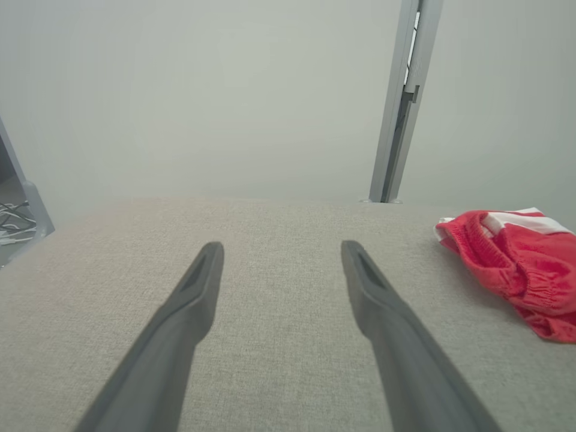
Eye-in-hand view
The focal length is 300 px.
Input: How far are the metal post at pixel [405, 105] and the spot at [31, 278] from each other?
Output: About 67.6 cm.
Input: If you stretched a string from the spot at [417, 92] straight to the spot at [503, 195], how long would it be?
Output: About 33.1 cm.
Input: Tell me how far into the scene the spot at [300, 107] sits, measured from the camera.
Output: About 63.1 cm.
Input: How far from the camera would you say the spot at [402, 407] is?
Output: About 6.1 cm.
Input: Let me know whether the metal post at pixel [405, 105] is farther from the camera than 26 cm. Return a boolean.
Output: True
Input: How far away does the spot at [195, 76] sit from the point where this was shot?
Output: About 60.9 cm.
